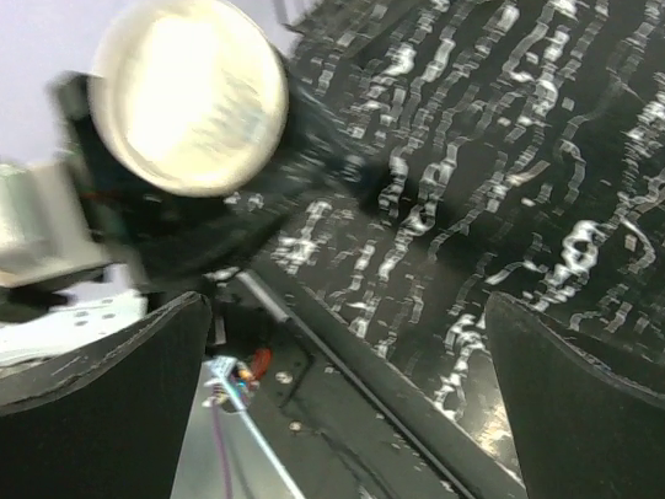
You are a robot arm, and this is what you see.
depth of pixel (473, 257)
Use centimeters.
43.8

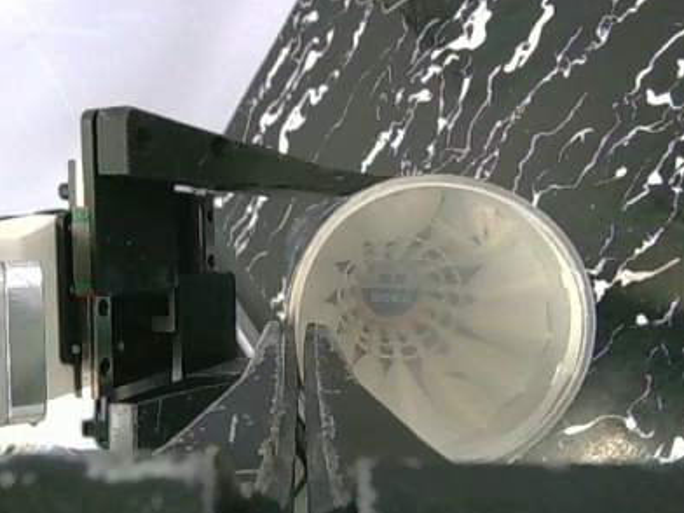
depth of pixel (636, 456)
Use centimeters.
37.9

